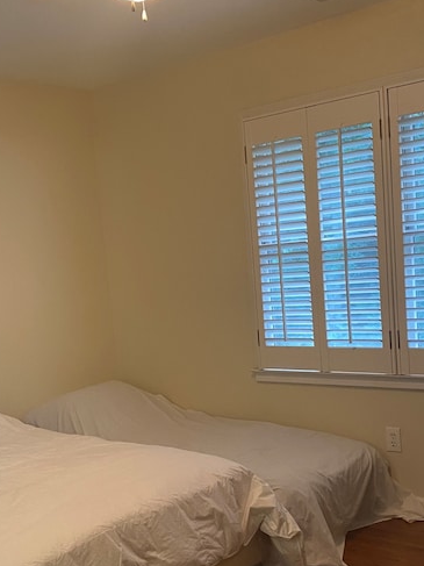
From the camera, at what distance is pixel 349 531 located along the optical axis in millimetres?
3401

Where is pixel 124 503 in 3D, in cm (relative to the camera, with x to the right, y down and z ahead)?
(-27, 69, 226)

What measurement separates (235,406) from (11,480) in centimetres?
185

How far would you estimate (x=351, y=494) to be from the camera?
3.34 meters

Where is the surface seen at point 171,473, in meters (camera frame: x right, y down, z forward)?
(-0.14, 0.66, 2.51)

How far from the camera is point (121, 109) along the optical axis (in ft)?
15.2

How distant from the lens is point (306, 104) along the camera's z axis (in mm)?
3791

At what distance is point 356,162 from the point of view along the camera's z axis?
3624 millimetres

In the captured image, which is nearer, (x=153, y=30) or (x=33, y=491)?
(x=33, y=491)

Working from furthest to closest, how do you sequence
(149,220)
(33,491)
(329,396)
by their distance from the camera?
(149,220) > (329,396) > (33,491)

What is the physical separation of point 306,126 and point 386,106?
0.42 m

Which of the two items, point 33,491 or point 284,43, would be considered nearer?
point 33,491

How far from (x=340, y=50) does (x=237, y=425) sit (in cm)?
196

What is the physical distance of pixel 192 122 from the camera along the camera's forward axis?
430 cm

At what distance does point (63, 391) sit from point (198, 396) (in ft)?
2.69

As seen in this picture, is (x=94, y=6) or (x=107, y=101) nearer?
(x=94, y=6)

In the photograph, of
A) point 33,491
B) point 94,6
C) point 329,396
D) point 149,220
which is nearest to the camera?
point 33,491

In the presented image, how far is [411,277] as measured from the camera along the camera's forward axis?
3474 millimetres

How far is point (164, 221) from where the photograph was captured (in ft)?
14.7

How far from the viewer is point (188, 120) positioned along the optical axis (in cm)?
432

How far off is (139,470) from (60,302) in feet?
6.91

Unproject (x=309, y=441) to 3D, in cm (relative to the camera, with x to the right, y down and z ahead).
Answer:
(48, 78, 362)

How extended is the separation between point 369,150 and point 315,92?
0.44 m
